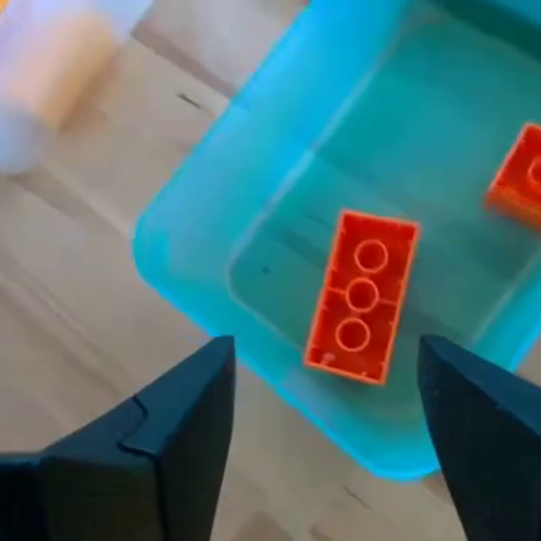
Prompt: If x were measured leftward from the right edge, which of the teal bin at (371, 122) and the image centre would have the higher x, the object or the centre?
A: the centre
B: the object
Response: A

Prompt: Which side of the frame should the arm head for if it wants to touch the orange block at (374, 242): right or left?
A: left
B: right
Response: B

